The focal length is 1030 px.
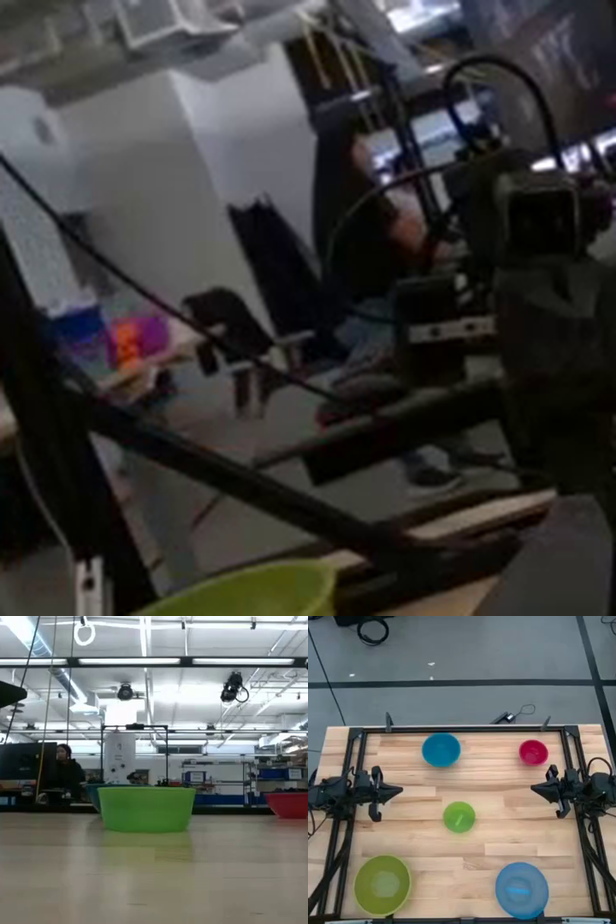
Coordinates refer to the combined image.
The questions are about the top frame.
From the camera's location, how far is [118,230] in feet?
18.362

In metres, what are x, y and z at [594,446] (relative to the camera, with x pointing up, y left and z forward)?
(-0.100, -0.209, 0.725)

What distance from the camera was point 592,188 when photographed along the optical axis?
0.615m

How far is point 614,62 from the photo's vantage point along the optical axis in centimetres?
121.2

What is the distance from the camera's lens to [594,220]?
2.001ft

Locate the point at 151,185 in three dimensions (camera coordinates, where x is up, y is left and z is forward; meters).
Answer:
(0.619, 0.768, 5.562)

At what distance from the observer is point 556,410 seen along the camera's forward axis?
0.725 metres

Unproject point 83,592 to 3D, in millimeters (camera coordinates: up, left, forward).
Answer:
(-212, 162, 799)

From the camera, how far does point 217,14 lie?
539.2cm

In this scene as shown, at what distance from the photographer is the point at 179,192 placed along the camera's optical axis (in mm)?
5539

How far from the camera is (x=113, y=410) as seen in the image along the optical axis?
81.0 centimetres

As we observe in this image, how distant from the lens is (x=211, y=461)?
2.613ft
